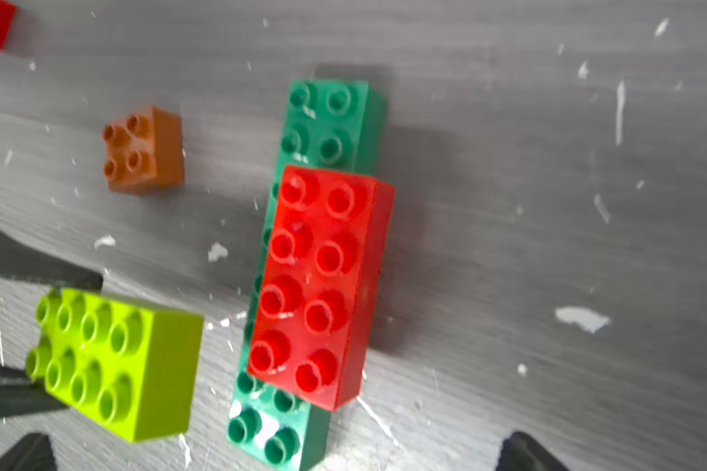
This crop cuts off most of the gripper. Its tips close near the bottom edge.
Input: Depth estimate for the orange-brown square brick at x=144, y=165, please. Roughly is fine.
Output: 9 inches
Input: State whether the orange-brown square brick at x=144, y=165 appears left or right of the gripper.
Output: left
